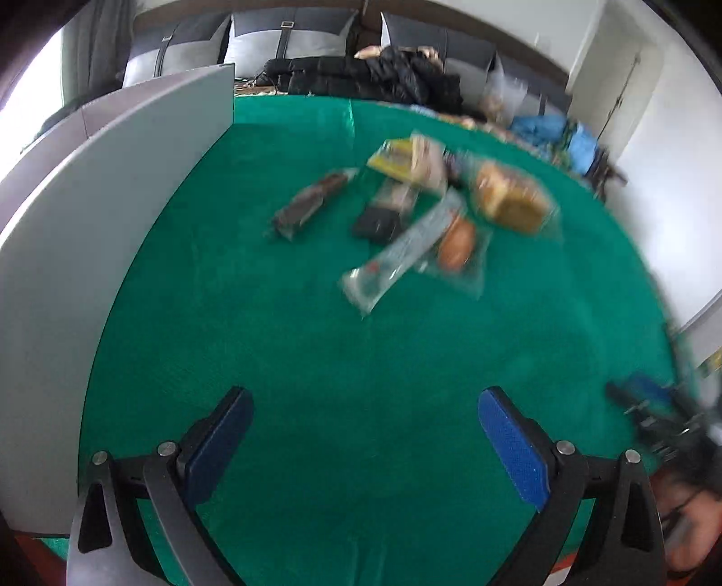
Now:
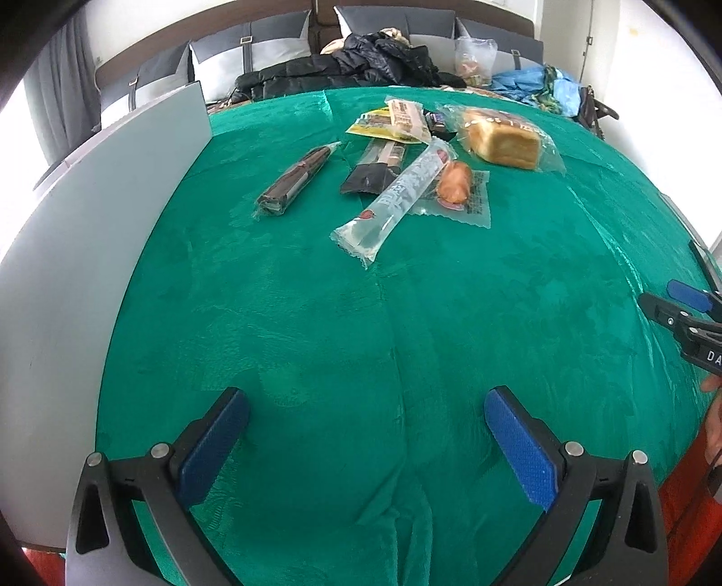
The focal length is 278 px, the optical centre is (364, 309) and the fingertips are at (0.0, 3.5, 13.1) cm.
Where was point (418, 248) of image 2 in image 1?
[412, 304]
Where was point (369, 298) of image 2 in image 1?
[361, 347]
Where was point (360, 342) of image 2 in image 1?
[347, 387]
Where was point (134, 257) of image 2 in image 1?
[134, 246]
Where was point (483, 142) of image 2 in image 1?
[493, 204]
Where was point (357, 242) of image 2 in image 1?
[359, 292]
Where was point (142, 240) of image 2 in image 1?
[144, 229]
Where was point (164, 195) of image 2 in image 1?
[175, 182]
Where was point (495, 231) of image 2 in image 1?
[484, 298]
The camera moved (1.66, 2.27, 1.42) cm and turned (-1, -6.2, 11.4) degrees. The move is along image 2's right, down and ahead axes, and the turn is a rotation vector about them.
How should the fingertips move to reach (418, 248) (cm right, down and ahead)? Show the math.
Match in image 1: (412, 304)
Lens distortion: too large to triangulate
Depth by eye ~ 16.1 cm
Right of the camera ~ 3.2 cm
Down from the camera ~ -3.7 cm
From the fingertips = (right, down, depth) - fingertips = (3.2, -3.7, 16.1) - (0.0, 3.5, 13.1) = (3.2, -7.2, 3.0) cm
Would closing now pinch that exact spot? no
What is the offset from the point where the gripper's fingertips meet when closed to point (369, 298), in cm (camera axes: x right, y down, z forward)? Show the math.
Match in image 1: (361, 347)
Lens distortion: small
Corrected for the turn = (361, 347) rotated by (1, 6.2, -11.4) degrees = (398, 339)
Shift in y = 339 - 298 = 41 px
Pixels from centre = 339 - 309 = 30 px
Depth = (focal length * move down - pixels from centre * move ahead) / shift = (278 * 2.27 - 30 * 1.42) / 41 = (631.06 - 42.6) / 41 = 588.46 / 41 = 14.4 cm
Right of the camera = (x - centre x) * depth / focal length = (369 - 364) * 14.4 / 278 = 0.3 cm
Down from the camera = (y - centre y) * depth / focal length = (298 - 309) * 14.4 / 278 = -0.6 cm
From the fingertips = (right, down, depth) - fingertips = (0.3, -0.6, 14.4) - (0.0, 3.5, 13.1) = (0.3, -4.1, 1.3) cm
Would closing now pinch that exact spot? no
